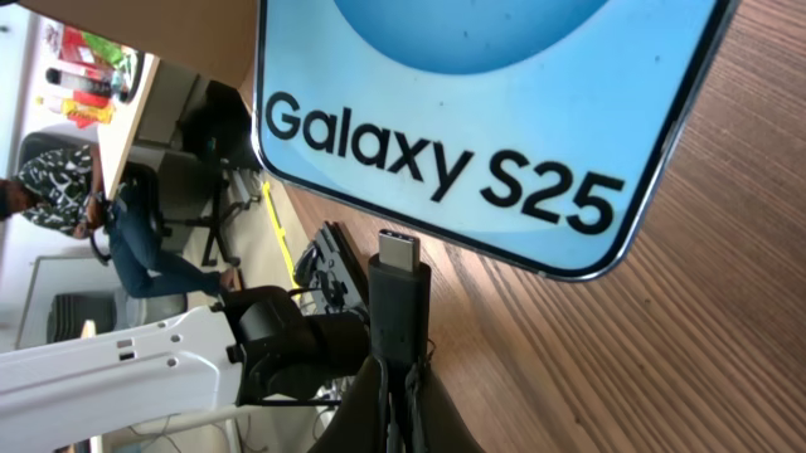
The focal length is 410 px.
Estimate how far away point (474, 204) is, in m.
0.064
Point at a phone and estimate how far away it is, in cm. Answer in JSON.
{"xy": [474, 117], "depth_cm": 6.1}
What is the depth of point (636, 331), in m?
0.268
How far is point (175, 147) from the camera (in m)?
2.182
